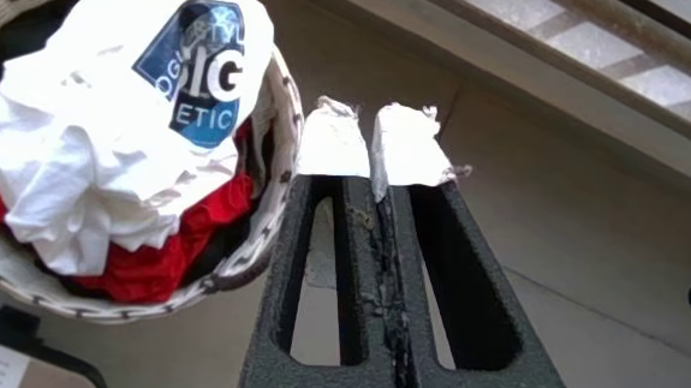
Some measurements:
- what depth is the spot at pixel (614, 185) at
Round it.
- The camera is 134cm from the spot at pixel (614, 185).
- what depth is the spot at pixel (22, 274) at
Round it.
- The camera is 80cm from the spot at pixel (22, 274).
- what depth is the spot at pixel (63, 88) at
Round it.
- The camera is 69cm from the spot at pixel (63, 88).
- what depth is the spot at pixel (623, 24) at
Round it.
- The camera is 101cm from the spot at pixel (623, 24).
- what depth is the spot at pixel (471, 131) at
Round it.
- The camera is 128cm from the spot at pixel (471, 131).
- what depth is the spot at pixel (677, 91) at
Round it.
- The camera is 104cm from the spot at pixel (677, 91).
